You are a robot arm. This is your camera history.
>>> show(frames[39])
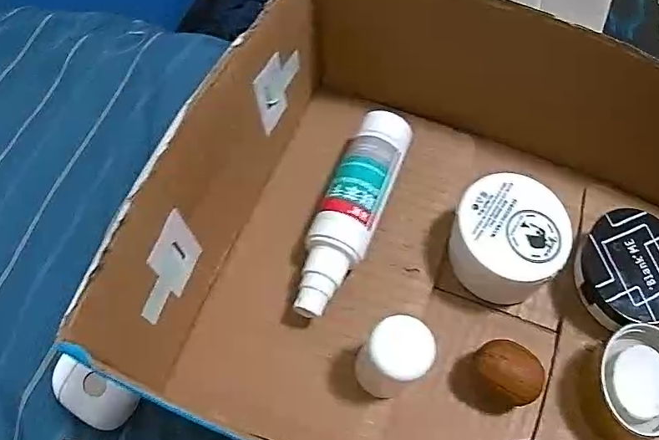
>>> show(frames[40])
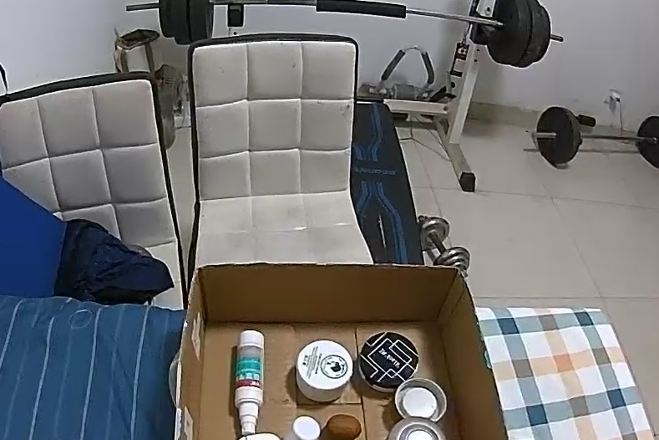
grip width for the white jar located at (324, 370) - 7.0 cm
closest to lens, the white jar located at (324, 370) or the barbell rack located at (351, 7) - The white jar
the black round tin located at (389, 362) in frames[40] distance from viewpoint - 63.0 cm
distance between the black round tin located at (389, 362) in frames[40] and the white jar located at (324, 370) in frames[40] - 8.4 cm
